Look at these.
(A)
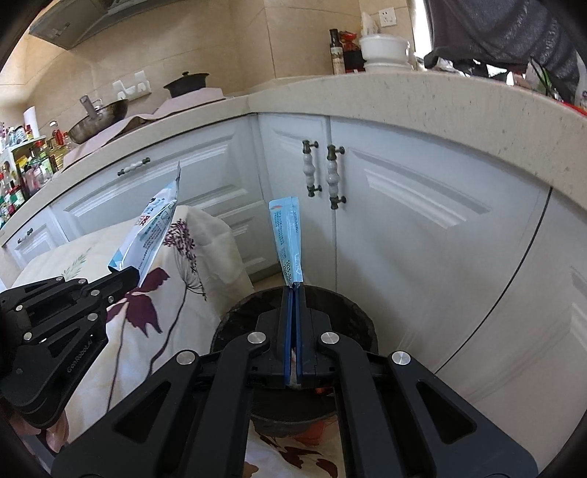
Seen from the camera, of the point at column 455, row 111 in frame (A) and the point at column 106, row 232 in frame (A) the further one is the point at column 106, row 232 in frame (A).
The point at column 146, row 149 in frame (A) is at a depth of 53.6 cm.
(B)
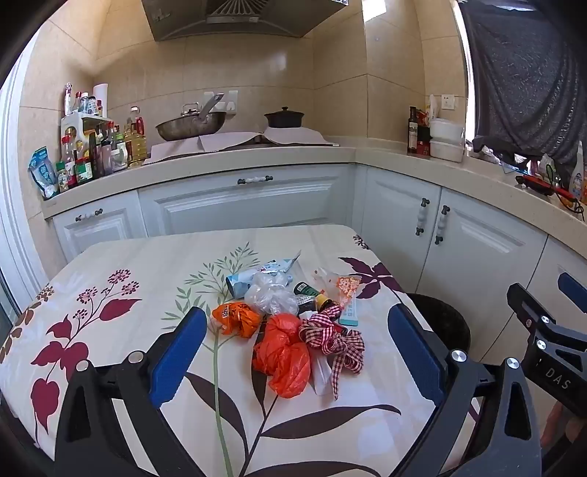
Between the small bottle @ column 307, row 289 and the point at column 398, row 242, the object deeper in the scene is the point at column 398, row 242.
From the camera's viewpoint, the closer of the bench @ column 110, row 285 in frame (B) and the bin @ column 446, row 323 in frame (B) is the bench.
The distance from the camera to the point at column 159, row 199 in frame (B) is 60.1 cm.
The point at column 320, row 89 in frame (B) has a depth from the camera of 109.1 cm.
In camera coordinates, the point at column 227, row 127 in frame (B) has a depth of 105.9 cm.
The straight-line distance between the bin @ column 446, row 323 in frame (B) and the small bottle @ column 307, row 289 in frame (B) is 47.2 cm.
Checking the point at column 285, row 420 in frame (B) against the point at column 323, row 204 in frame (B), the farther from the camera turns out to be the point at column 323, row 204 in frame (B).
